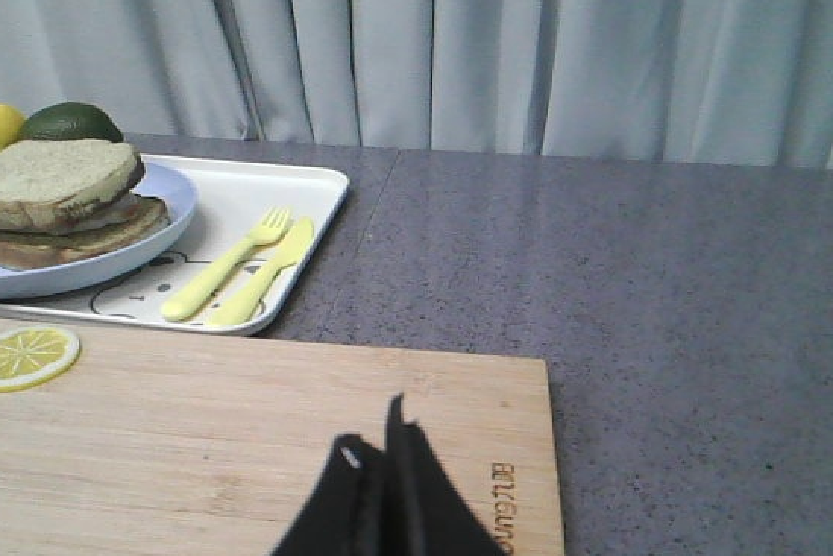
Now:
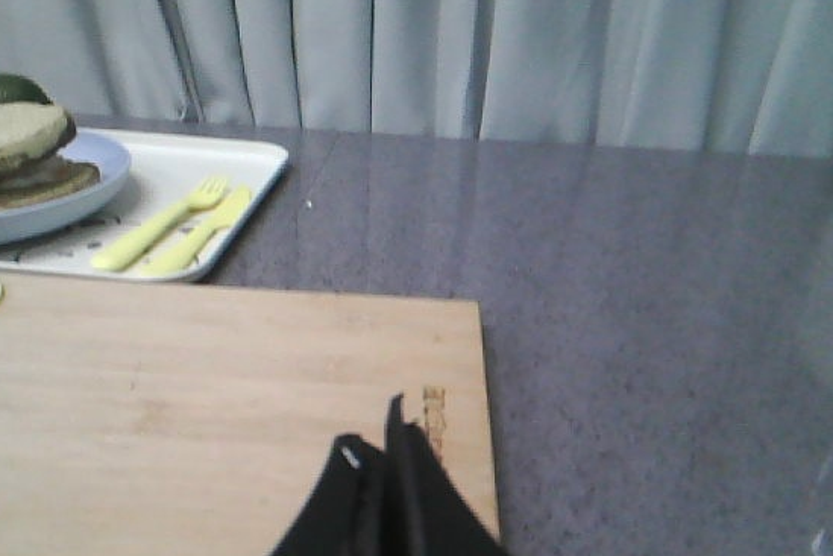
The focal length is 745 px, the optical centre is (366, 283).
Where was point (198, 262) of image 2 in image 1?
[263, 307]
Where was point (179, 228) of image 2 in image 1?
[245, 267]
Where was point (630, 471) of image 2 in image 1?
out of view
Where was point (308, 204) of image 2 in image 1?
[370, 236]
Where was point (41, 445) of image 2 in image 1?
[123, 526]
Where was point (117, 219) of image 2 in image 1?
[185, 256]
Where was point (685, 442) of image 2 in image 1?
[762, 526]
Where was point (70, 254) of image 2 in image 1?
[141, 298]
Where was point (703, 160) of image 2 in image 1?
[778, 178]
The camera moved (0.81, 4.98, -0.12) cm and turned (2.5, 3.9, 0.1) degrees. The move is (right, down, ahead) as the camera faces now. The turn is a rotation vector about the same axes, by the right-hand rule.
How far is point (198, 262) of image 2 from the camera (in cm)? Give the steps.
Match in image 1: (263, 307)
Lens distortion: small
Without the rotation = (263, 307) rotated by (-2.5, -3.9, -0.1) degrees = (211, 340)
Disparity in y = 340 − 262 = 78 px
Pixels from centre = 340 − 283 = 57 px
Depth = (focal length × move down − pixels from centre × move ahead) / disparity = (745 × 4.98 − 57 × (-0.12)) / 78 = (3710.1 − (-6.84)) / 78 = 3716.94 / 78 = 47.7 cm
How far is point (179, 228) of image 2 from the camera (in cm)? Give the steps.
Match in image 1: (245, 267)
Lens distortion: small
Without the rotation = (245, 267) rotated by (-2.5, -3.9, -0.1) degrees = (192, 300)
Disparity in y = 300 − 228 = 72 px
Pixels from centre = 300 − 283 = 17 px
Depth = (focal length × move down − pixels from centre × move ahead) / disparity = (745 × 4.98 − 17 × (-0.12)) / 72 = (3710.1 − (-2.04)) / 72 = 3712.14 / 72 = 51.6 cm
